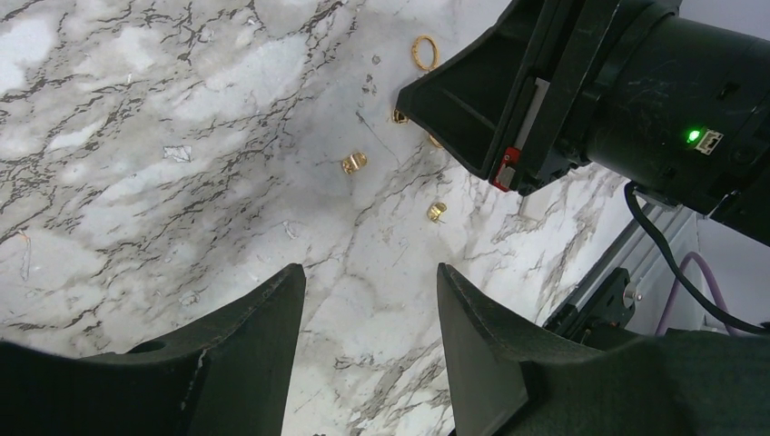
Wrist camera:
With respect to the marble near 191,108, does a leftward slide of the gripper in the camera image move it away from it or toward it?
toward it
Were this image turned on its side clockwise, would the gold stud near 357,161 be shown above or below the marble near 191,108?
below
